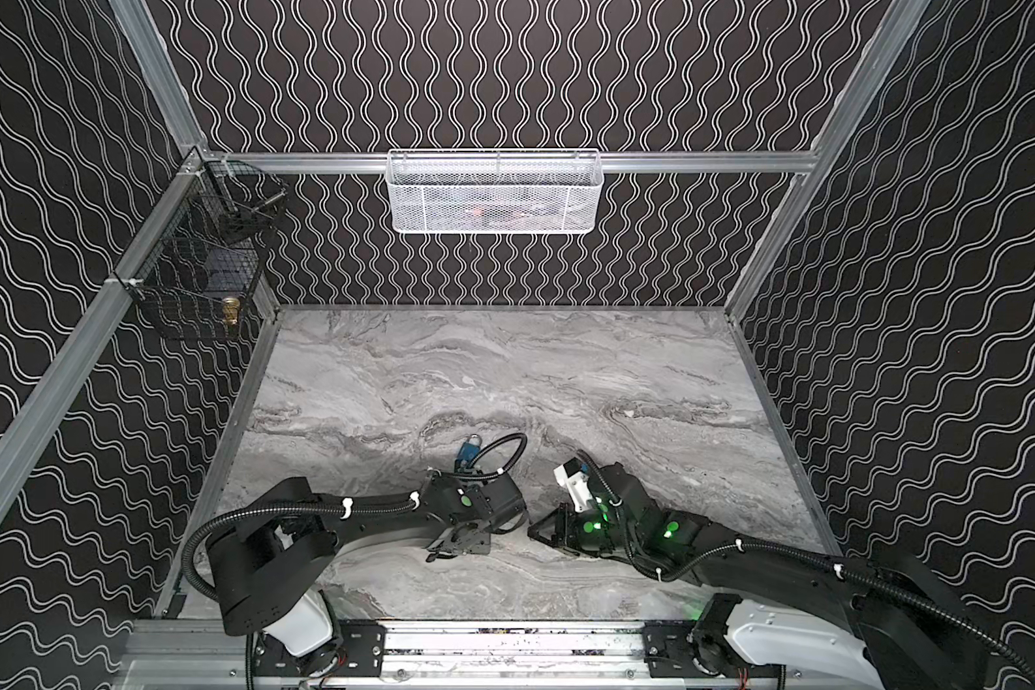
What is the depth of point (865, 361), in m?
0.83
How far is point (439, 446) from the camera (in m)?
0.99
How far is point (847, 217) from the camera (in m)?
0.88
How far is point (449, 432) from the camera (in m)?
1.01
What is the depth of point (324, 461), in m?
0.96
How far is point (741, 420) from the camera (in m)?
1.02
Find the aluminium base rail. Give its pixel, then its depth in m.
(372, 653), 0.752 m
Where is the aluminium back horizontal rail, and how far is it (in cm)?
(799, 160), 93.6 cm
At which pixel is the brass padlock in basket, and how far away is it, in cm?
(231, 304), 82.8 cm
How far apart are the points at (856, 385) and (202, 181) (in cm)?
123.5
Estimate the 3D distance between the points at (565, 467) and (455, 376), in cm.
37.6
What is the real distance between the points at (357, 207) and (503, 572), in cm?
79.0
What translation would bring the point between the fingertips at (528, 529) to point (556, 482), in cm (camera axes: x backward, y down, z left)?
1.3, -8.0, -4.3
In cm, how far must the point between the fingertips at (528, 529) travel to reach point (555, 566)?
9.7
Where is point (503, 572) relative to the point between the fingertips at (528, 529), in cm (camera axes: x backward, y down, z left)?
-2.8, 8.4, 4.1
